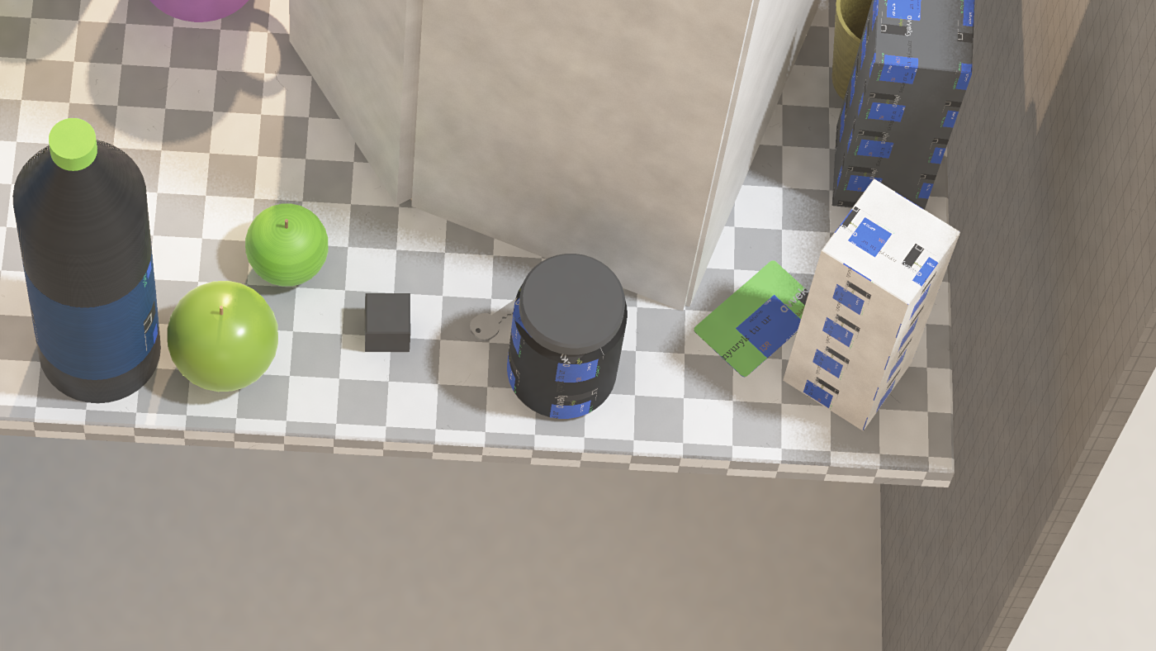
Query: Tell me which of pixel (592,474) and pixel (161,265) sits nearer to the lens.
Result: pixel (161,265)
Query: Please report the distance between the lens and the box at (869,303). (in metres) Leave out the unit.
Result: 2.29
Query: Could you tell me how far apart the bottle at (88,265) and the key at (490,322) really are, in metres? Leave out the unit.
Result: 0.36
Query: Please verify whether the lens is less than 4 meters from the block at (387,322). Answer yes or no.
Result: Yes
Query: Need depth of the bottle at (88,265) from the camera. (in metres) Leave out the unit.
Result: 2.22
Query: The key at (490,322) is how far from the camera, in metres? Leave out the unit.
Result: 2.46
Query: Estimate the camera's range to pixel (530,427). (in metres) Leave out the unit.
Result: 2.43
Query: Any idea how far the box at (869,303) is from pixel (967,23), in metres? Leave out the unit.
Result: 0.22
